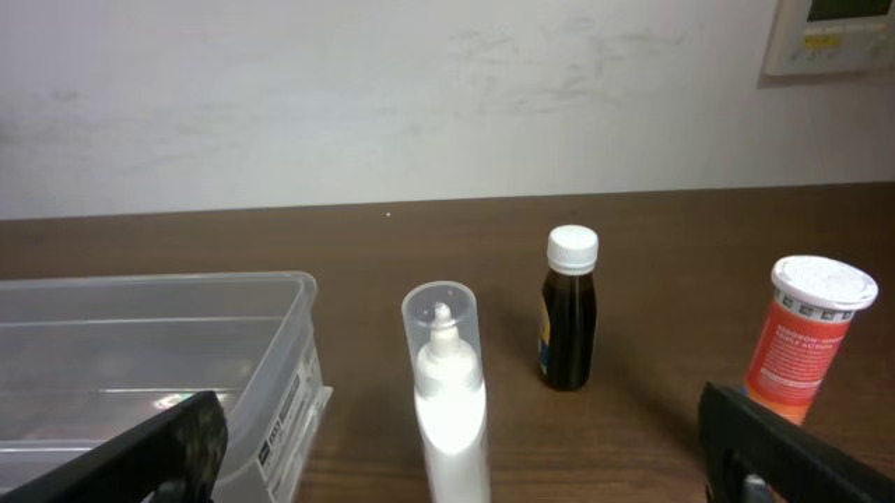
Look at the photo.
Operator: Grasp planning: width of the white cap at 572,250 (inches)?
Robot: 1.2 inches
Operator: Tell me how far into the scene the white spray bottle at 448,398 sits, measured from the camera.
A. 4.9 inches B. 3.2 inches C. 7.3 inches D. 11.0 inches
Robot: C.
Operator: Between the white cap at 572,250 and the orange bottle at 803,336, which is at greater depth?
A. the orange bottle B. the white cap
Robot: B.
